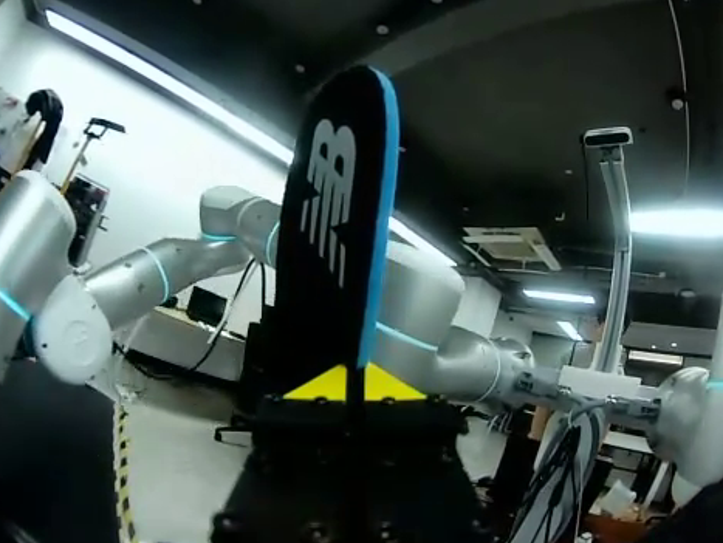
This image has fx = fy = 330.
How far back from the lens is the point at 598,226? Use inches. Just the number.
121.1
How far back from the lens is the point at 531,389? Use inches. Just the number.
19.9
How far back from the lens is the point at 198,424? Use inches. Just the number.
83.8
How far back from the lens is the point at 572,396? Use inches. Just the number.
17.6
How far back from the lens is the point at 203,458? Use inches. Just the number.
66.9
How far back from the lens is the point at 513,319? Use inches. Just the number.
218.1
